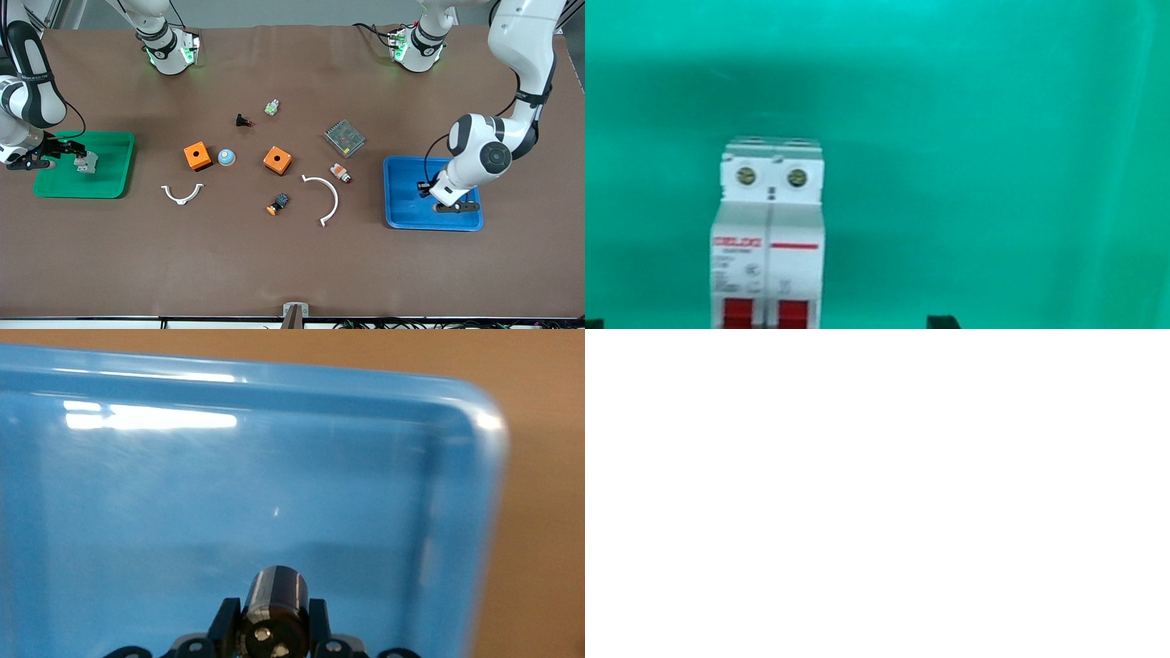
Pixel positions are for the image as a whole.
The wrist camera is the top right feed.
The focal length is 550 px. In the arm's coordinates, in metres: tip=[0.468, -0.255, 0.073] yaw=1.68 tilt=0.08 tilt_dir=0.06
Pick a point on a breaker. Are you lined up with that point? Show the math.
Breaker: pixel (768, 247)
Where the gripper would land: (768, 303)
Offset right in the picture ~ 0.000 m
Offset up in the picture ~ 0.019 m
Picture right, in the arm's axes = (cos(yaw), sin(yaw)) = (cos(1.68), sin(1.68)) = (-0.109, 0.994)
Picture up, in the arm's axes = (-sin(yaw), cos(yaw)) = (-0.994, -0.109)
Move = offset right * picture right + offset up * picture up = 0.000 * (-0.109, 0.994) + 0.019 * (-0.994, -0.109) = (-0.019, -0.002) m
Target = tip + move = (0.468, -0.255) + (-0.019, -0.002) = (0.449, -0.257) m
Distance to move = sqrt((-0.019)**2 + (-0.002)**2) = 0.019 m
Lined up (within 0.02 m)? 0.019 < 0.02, so yes
